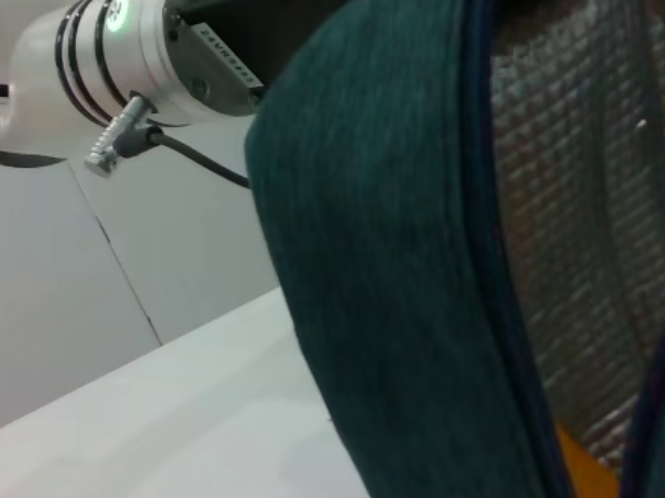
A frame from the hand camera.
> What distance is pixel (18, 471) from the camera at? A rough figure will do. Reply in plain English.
It's roughly 0.6 m from the lens.
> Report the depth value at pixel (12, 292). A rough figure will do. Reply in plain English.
1.5 m or so.
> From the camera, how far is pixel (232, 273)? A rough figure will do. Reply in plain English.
I'd say 1.5 m.
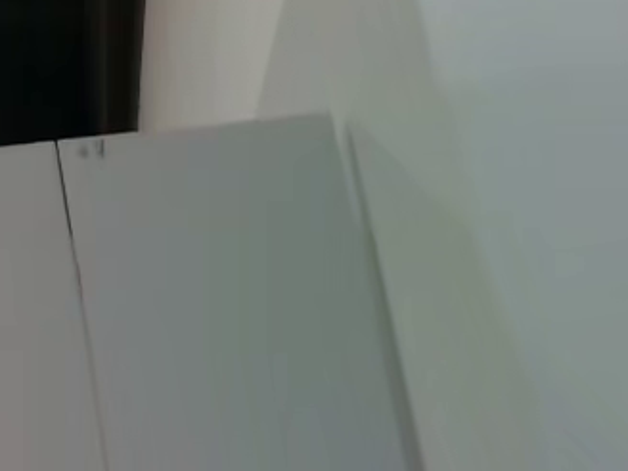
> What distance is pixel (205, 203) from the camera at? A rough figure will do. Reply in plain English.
It's roughly 1.6 m from the lens.
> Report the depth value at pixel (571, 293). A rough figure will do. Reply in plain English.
0.9 m or so.
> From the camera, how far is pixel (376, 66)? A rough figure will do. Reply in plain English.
I'd say 1.5 m.
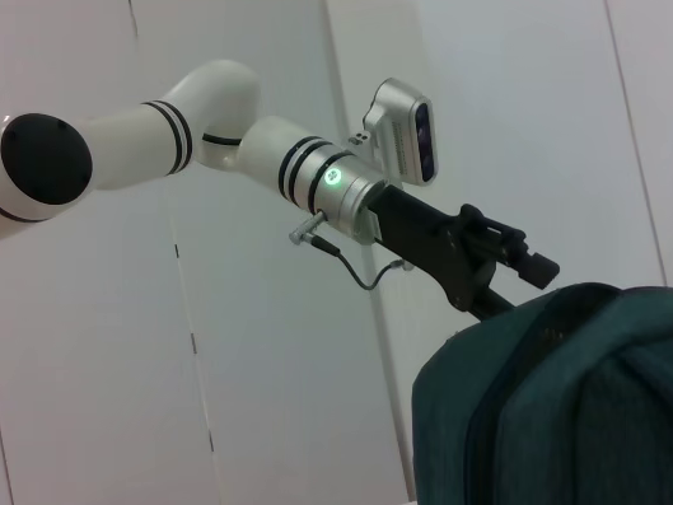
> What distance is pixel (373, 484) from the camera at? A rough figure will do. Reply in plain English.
It's roughly 1.6 m from the lens.
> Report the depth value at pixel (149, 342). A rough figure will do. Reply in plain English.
1.5 m or so.
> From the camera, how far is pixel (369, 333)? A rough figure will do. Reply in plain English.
I'd say 1.6 m.
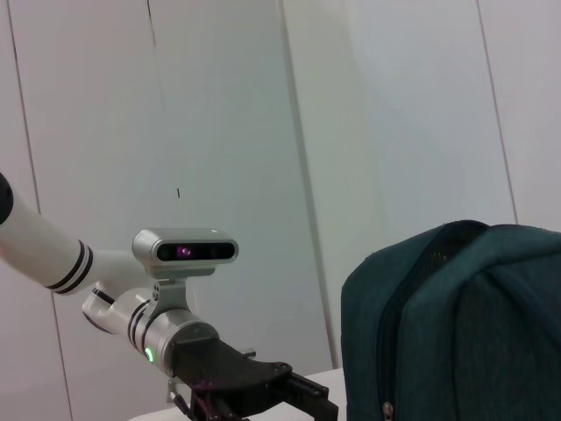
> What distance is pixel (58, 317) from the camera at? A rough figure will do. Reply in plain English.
It's roughly 1.5 m from the lens.
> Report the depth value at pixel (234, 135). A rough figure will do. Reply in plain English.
1.6 m or so.
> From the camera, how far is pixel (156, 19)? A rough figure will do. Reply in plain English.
I'd say 1.5 m.
